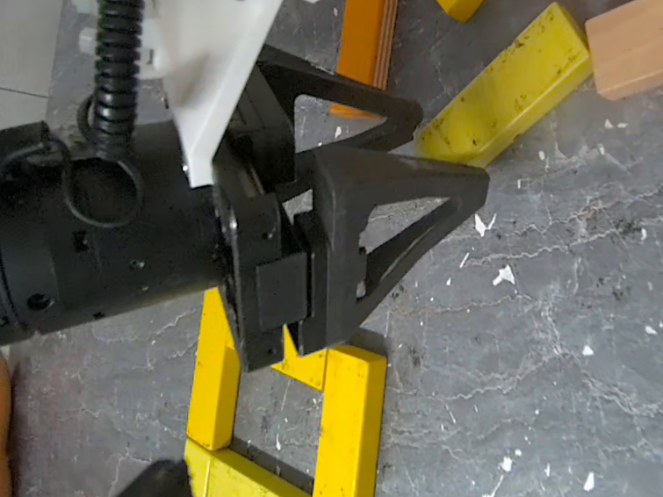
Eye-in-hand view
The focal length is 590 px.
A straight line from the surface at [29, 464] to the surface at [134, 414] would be 20.7cm long.
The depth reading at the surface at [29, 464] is 64.8cm.
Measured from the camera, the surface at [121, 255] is 18.8cm away.
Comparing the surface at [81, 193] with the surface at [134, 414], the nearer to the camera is the surface at [81, 193].
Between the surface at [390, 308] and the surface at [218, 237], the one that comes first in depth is the surface at [218, 237].
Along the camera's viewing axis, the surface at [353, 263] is 19.6cm out.
